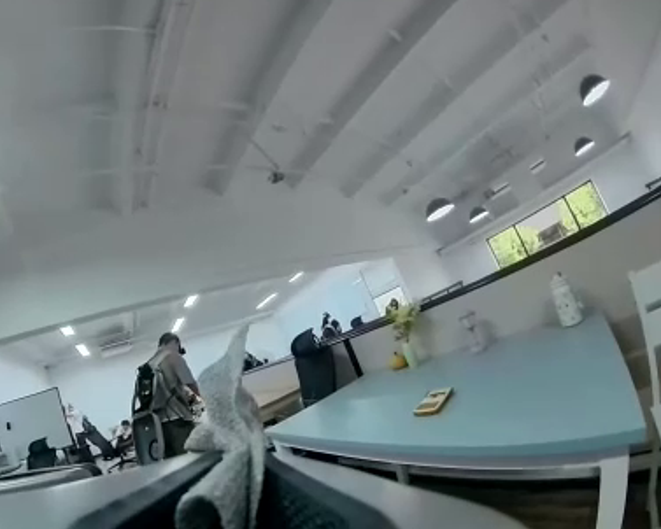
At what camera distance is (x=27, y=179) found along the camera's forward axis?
1.487 metres

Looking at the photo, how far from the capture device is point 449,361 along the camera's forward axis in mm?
1108

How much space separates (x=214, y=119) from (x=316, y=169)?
222.6cm

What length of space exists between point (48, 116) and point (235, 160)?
211.3cm

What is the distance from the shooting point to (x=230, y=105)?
259.4 cm

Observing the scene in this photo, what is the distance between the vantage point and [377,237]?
5.518m

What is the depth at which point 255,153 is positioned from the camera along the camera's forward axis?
3.334 metres

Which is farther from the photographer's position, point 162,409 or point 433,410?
point 162,409

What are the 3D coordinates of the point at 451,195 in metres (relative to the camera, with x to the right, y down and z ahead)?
(3.001, -1.725, 6.788)

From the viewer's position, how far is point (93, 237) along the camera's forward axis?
2194mm

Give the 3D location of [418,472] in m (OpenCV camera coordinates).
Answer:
(0.231, 0.447, 0.508)

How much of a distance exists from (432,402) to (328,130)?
4.027m

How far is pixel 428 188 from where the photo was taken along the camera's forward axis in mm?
6401

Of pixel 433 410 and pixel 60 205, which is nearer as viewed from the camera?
pixel 433 410

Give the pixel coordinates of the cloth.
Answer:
(234, 386)

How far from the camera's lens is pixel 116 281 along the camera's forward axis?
7.105 ft

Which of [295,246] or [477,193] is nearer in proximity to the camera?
[295,246]

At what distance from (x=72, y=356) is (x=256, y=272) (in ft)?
15.566
